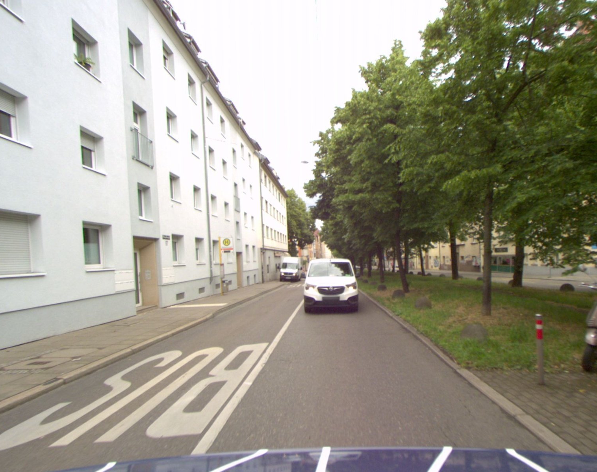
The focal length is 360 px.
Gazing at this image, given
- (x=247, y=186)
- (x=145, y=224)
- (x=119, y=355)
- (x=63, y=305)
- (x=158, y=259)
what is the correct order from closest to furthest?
(x=119, y=355)
(x=63, y=305)
(x=145, y=224)
(x=158, y=259)
(x=247, y=186)

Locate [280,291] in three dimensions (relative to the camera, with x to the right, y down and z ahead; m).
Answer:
(-1.20, 3.96, 25.23)

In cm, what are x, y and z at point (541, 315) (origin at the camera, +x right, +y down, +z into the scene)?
(585, 190, 801)

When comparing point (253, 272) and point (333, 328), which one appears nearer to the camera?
point (333, 328)

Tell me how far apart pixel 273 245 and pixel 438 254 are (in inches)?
1301

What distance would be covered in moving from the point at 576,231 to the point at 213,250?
1842 centimetres

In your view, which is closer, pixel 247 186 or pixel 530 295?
pixel 530 295

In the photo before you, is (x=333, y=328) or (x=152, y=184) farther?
(x=152, y=184)

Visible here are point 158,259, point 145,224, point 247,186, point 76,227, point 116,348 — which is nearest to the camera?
point 116,348

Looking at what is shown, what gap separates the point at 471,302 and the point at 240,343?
722 centimetres

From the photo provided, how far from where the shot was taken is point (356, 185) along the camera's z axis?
14162mm

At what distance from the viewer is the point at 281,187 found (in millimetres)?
50398

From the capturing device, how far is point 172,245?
52.9 feet

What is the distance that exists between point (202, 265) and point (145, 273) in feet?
16.3

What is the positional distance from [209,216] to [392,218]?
10646mm

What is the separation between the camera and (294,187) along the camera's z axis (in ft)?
202

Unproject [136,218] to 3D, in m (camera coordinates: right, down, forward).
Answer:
(-5.69, -0.59, 13.36)

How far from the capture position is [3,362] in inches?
285

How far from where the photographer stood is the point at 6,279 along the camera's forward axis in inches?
329

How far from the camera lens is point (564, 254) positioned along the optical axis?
6.03m

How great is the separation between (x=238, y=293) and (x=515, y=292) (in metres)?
15.4

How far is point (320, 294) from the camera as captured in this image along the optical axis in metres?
10.9

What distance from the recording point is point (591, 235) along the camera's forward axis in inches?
220
